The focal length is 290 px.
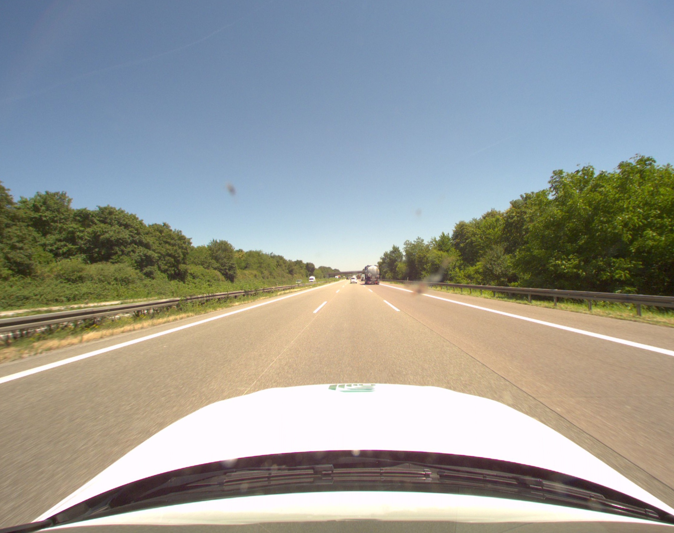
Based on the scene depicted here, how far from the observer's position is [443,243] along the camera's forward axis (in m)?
60.7

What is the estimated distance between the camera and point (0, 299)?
2554 cm

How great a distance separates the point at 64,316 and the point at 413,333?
9.69 m

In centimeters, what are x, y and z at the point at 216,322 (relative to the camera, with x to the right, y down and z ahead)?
(-429, 199, 1044)

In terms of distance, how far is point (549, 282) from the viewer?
54.4 ft

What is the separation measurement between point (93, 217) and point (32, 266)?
14668 millimetres

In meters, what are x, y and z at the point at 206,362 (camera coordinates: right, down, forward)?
(-2.40, 1.75, 5.40)

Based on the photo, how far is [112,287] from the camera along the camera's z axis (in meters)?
37.5

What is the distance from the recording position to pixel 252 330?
8612mm

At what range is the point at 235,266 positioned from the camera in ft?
245

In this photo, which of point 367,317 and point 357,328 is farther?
point 367,317

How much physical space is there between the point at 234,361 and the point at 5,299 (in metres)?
33.4

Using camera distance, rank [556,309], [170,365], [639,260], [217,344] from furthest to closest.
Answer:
[639,260] → [556,309] → [217,344] → [170,365]

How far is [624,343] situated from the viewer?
587cm

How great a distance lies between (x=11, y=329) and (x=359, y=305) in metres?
12.2

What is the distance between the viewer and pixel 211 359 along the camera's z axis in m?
5.55

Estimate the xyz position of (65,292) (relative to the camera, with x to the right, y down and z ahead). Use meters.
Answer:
(-28.02, 2.66, 31.03)

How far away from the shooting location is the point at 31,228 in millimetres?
37544

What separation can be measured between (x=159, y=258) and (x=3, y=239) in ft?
64.6

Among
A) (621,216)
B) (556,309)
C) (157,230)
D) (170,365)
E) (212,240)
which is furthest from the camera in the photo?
(212,240)

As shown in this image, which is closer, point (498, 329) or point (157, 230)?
point (498, 329)

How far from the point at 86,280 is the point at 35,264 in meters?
5.90

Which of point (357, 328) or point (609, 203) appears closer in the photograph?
point (357, 328)
